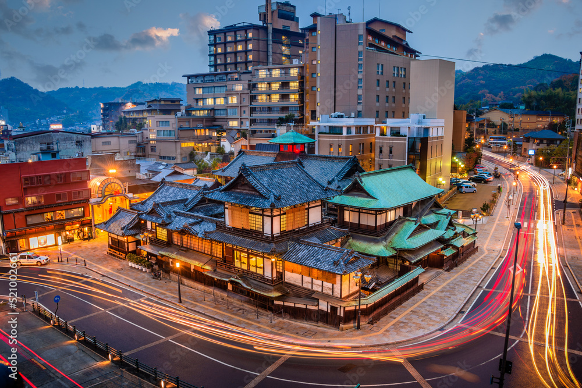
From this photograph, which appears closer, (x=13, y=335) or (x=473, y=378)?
(x=473, y=378)

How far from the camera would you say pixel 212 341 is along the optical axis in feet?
104

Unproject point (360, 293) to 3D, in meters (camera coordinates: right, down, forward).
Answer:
(5.89, 8.43, 33.34)

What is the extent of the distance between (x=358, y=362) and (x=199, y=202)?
1104 inches

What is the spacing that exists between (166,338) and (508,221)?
61.9 m

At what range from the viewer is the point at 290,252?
34969mm

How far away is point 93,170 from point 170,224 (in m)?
37.4

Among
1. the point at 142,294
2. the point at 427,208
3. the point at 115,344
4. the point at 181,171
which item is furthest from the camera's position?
the point at 181,171

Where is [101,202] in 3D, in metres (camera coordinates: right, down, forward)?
(-29.67, 1.37, 61.69)

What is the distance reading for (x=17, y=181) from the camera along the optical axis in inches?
2104

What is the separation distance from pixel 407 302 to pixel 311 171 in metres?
21.4

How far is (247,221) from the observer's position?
3744cm

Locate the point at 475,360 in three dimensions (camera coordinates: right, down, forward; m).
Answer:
(13.29, 12.05, 28.42)

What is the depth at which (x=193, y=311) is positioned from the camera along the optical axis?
37.3 meters

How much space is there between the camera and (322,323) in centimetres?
3394

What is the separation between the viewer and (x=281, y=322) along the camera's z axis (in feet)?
113

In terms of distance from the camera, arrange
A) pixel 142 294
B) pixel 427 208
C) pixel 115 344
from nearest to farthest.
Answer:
pixel 115 344 < pixel 142 294 < pixel 427 208

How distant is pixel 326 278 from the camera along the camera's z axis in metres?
33.3

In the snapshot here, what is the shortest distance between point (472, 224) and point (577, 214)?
21.6 m

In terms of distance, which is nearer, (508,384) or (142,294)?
(508,384)

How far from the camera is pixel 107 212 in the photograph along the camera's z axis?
64.0 m

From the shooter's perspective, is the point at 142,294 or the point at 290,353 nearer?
the point at 290,353

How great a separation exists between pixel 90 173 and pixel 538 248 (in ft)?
248
